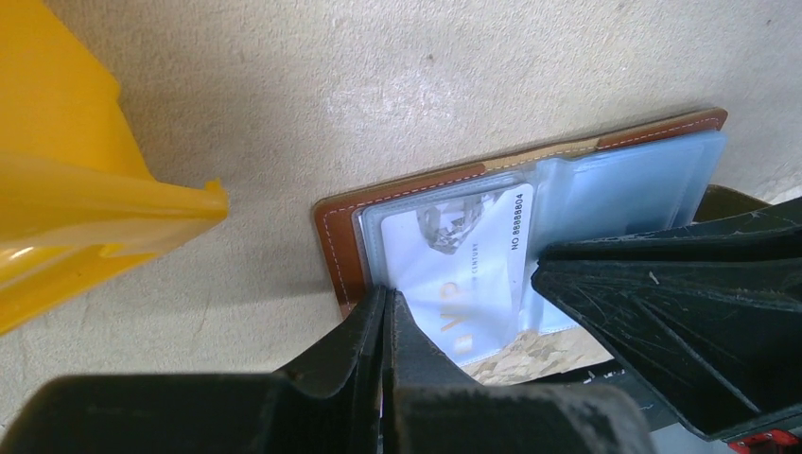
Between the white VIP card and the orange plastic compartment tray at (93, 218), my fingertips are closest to the white VIP card.
